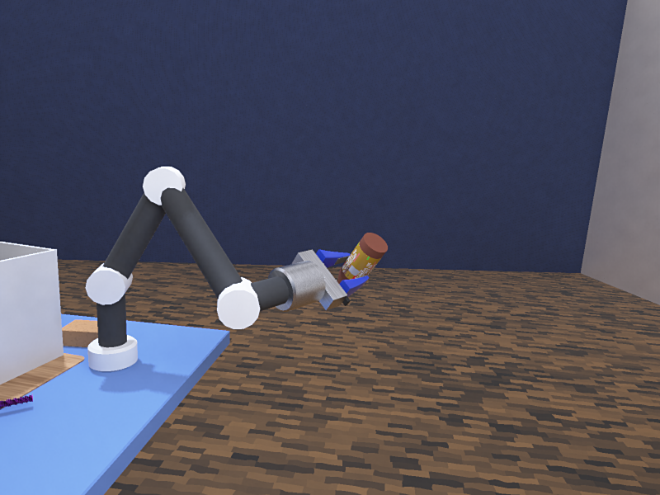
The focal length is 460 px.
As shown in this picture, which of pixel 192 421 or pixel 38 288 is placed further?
pixel 192 421

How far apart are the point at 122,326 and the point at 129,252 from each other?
0.383 feet

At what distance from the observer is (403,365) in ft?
7.283

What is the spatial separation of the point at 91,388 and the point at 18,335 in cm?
13.2

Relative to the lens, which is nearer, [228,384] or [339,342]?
[228,384]

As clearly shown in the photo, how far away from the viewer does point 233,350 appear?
228.5 centimetres

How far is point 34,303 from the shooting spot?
2.162 feet

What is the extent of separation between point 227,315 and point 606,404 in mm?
2012

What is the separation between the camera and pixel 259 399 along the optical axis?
1.846m

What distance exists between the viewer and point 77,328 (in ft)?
2.483

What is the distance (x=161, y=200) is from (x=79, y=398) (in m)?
0.285

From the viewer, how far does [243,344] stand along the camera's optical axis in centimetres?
235.9

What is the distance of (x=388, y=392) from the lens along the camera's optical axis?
6.437 feet

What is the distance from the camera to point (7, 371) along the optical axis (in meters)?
0.630

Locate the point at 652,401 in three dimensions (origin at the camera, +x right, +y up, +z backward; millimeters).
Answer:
(1429, -681, -2014)

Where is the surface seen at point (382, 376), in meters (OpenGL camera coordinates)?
(0.241, -0.595, -2.099)

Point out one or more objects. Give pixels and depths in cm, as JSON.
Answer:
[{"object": "bottle", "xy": [363, 257], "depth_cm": 72.1}]
